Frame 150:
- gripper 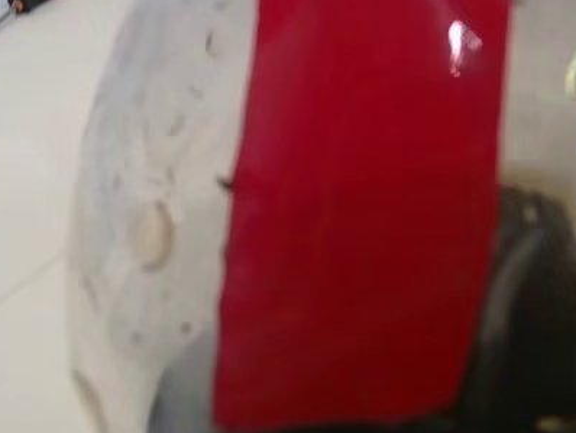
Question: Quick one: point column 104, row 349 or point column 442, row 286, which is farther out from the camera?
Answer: point column 104, row 349

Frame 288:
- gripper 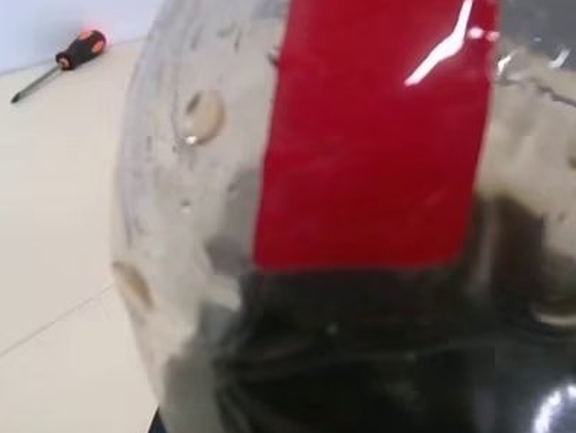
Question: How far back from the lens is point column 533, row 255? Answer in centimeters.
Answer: 12.3 centimeters

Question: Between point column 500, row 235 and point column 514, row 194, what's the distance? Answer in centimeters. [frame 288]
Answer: 2.3 centimeters

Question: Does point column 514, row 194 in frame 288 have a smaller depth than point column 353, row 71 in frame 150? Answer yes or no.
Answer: no

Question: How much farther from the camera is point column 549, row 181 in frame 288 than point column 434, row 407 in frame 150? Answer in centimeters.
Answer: 7.2 centimeters

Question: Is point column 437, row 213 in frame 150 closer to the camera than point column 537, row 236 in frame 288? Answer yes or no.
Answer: yes

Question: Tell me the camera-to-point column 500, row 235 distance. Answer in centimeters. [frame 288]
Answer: 12.8 centimeters

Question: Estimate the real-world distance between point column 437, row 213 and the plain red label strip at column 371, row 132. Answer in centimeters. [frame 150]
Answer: 2.2 centimeters

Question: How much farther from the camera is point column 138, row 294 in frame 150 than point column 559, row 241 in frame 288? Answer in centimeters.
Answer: 3.6 centimeters

